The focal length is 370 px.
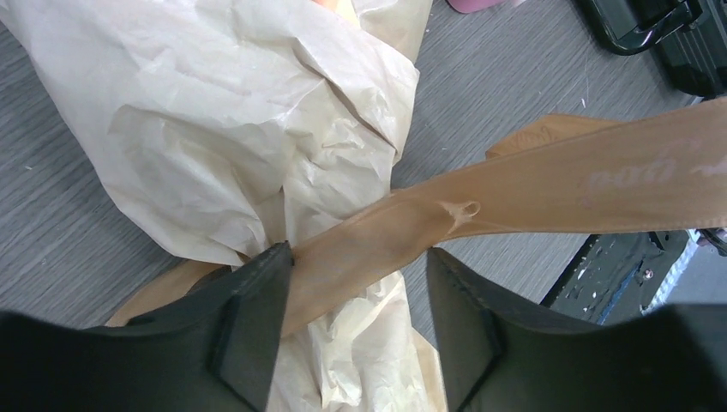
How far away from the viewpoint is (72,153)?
0.169 m

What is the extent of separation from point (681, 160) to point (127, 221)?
0.210 m

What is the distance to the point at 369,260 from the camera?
13.4 centimetres

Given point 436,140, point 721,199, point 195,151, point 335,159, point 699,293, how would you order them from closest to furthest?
point 721,199 < point 195,151 < point 335,159 < point 436,140 < point 699,293

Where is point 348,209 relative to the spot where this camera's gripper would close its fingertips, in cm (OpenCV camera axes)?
(-0.3, -1.7, 0.7)

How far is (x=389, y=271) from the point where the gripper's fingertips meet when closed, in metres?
0.020

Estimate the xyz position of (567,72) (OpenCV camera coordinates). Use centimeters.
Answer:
(17.1, -11.2, 30.7)

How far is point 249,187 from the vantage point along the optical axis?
146mm

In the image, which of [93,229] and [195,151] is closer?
[195,151]

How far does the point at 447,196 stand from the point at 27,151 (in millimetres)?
183

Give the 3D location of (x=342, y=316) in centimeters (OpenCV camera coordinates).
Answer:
(-0.9, 4.9, 16.5)

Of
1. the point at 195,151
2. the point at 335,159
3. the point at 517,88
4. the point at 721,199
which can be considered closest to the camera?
the point at 721,199

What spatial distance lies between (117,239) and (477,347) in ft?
0.571

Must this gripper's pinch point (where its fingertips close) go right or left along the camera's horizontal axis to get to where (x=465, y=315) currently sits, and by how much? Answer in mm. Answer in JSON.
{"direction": "right", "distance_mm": 29}

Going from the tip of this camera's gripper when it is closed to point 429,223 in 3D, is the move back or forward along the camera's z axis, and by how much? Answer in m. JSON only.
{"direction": "back", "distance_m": 0.031}

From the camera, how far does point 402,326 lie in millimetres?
195

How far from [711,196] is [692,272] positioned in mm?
439

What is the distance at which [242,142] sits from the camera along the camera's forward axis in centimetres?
13.1

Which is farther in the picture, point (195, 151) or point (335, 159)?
point (335, 159)

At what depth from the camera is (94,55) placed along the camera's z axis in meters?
0.114

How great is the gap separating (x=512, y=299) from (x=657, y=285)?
38.8 centimetres

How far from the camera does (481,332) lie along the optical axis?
8.0 cm

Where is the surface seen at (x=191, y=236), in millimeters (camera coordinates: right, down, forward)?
(-71, 12, 152)

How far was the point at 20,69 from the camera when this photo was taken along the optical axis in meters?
0.160

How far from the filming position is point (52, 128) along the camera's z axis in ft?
0.543

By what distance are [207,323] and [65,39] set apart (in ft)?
0.345
